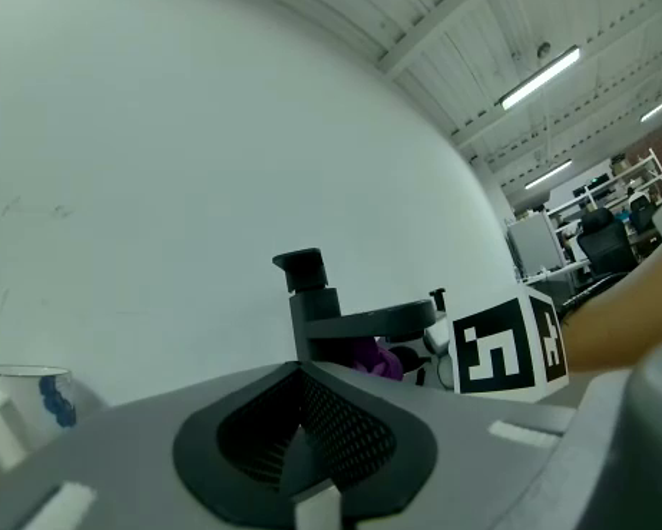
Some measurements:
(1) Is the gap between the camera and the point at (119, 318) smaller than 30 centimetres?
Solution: yes
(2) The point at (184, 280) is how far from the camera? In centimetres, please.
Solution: ~19.9 centimetres
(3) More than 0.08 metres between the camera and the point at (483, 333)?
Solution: yes
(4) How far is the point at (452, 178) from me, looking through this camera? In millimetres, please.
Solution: ~1343 millimetres
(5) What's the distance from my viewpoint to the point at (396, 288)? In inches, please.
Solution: ~17.7 inches
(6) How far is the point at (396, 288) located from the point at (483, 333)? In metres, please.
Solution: ~0.332 metres
